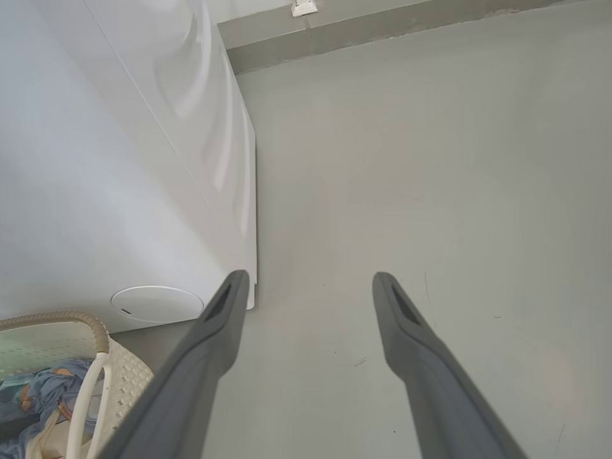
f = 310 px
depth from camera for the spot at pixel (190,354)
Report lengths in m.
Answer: 0.069 m
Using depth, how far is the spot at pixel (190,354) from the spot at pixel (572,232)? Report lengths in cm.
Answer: 51.5 cm
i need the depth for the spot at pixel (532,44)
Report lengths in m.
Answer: 0.700 m
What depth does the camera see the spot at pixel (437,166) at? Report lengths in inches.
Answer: 21.0 in
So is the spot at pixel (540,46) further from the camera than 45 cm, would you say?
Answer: yes
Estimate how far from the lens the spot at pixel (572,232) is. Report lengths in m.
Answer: 0.416 m
